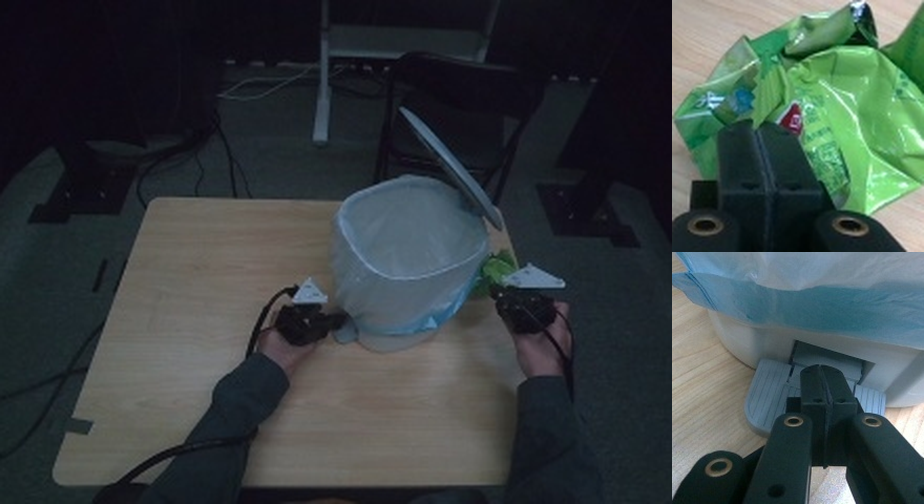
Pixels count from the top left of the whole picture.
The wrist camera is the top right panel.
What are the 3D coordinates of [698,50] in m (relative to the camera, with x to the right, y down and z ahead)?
(-0.059, -0.045, 0.254)

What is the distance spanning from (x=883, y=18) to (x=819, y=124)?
225 millimetres

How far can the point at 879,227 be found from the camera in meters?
0.077

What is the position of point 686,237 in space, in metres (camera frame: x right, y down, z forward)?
(-0.018, 0.018, 0.067)

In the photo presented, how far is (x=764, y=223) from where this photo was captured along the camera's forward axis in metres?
0.082

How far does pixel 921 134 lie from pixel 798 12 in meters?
0.186

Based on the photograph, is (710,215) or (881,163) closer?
(710,215)

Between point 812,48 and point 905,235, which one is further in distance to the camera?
point 905,235

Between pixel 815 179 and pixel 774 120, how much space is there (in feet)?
0.158

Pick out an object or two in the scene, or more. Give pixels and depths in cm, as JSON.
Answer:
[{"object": "crumpled green snack wrapper", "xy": [845, 90], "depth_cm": 15.0}]

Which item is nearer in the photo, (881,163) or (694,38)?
(881,163)

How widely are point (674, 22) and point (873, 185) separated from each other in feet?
0.576

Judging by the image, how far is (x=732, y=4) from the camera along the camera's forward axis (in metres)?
0.290

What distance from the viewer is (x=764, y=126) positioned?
12.7cm

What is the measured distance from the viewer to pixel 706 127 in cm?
15.1

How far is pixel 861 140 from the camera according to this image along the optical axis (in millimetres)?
146

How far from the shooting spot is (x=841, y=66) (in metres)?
0.148

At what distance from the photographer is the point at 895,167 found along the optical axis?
148 mm
